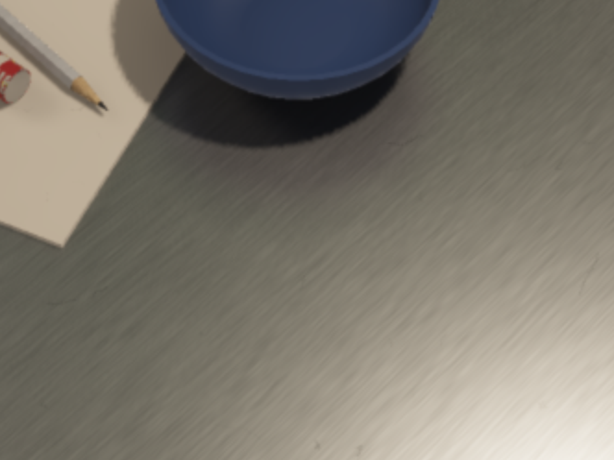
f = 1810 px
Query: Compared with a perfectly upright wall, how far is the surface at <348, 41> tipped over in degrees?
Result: ~88°
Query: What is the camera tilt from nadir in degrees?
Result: ~36°
